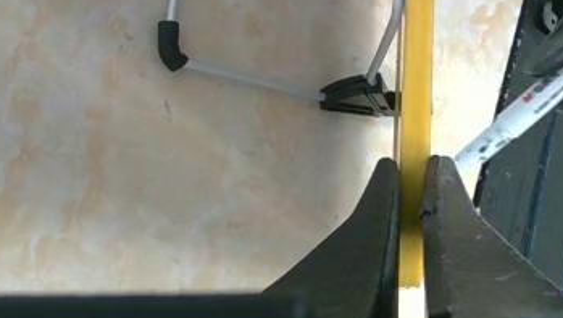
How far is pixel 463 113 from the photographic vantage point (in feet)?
1.646

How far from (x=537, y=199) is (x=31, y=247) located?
37.1 centimetres

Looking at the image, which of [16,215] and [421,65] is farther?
[16,215]

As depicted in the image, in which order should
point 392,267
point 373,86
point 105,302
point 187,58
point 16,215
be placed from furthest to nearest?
1. point 373,86
2. point 187,58
3. point 16,215
4. point 392,267
5. point 105,302

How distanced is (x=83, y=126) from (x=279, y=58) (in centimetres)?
11.9

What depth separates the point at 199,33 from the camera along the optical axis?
38.3 cm

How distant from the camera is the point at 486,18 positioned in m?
0.530

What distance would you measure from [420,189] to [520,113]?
0.119m

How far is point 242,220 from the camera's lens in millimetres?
387

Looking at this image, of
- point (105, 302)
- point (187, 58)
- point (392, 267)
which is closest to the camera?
point (105, 302)

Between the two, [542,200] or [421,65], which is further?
[542,200]

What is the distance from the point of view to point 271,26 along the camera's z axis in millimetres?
410

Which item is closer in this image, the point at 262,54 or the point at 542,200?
the point at 262,54

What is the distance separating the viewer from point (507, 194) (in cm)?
51.7

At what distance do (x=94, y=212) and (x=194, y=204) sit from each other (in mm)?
50

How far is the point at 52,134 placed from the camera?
1.105 ft

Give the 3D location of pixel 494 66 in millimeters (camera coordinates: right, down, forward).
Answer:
(168, -72, 531)

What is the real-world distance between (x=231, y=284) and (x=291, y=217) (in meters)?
0.051

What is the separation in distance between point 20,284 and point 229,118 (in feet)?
0.415

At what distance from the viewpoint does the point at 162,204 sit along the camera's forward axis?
1.190 ft

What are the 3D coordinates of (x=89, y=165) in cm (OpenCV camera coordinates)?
(-8.6, 0.2, 34.5)

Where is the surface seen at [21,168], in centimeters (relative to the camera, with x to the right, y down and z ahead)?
(-10.9, 0.3, 32.8)

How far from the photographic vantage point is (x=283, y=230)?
0.400 metres
